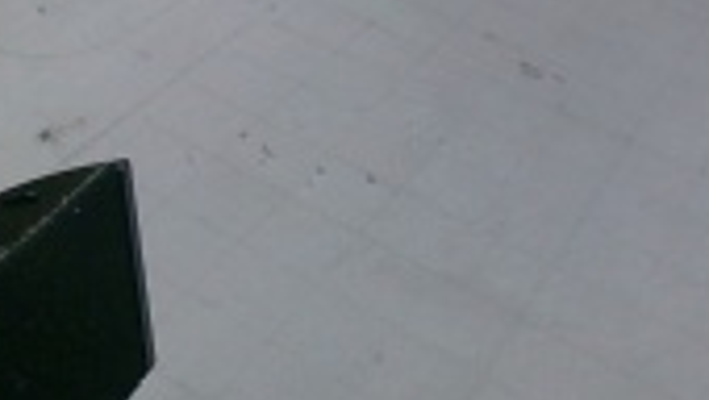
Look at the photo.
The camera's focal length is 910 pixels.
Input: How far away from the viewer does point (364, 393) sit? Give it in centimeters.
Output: 21.1 cm, roughly.
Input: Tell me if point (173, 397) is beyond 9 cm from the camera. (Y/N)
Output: Y
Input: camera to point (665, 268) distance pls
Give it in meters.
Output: Somewhere near 0.238 m.
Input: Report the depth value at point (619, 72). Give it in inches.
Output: Depth: 11.6 in.
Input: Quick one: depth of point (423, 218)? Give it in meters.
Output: About 0.247 m from the camera.
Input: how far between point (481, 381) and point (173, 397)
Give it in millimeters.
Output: They're about 69 mm apart.
